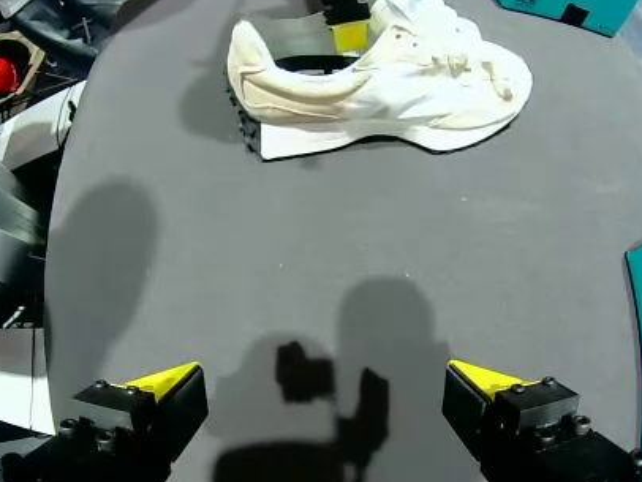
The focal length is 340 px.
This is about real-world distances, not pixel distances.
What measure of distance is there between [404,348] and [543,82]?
0.37 m

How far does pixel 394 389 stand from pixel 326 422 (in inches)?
2.25

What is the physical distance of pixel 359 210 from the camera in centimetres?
27.4

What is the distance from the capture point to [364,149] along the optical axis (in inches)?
11.49

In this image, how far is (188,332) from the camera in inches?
9.71

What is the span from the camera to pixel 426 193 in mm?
278

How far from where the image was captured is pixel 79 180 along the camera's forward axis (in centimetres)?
29.4

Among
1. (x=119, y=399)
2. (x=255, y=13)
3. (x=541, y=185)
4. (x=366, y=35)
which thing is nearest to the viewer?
(x=119, y=399)

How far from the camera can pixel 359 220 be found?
27.1 cm

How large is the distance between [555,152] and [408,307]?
0.24 metres

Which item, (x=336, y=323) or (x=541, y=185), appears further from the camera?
(x=541, y=185)

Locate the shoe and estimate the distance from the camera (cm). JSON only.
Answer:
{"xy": [381, 92], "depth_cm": 22.7}

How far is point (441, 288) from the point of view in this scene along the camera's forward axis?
253mm

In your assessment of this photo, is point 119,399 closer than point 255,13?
Yes

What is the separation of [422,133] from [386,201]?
0.236ft

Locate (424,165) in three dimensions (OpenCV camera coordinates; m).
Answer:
(0.093, -0.068, 0.286)

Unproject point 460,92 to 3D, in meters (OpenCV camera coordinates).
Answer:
(0.118, -0.126, 0.247)

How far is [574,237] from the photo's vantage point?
0.26 metres
